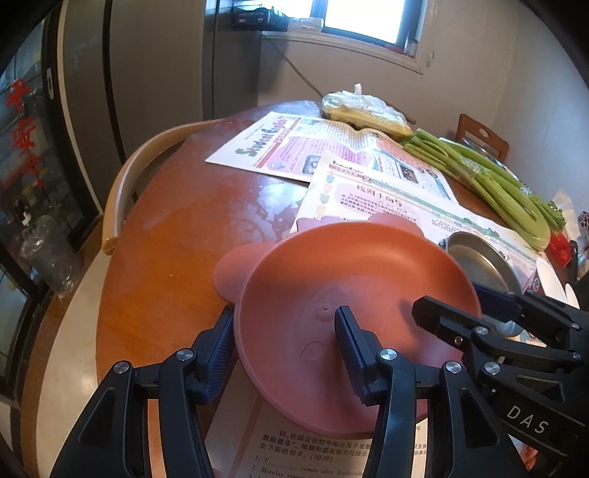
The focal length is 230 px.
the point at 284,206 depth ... 22 centimeters
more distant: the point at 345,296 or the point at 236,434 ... the point at 345,296
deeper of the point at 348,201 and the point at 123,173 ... the point at 123,173
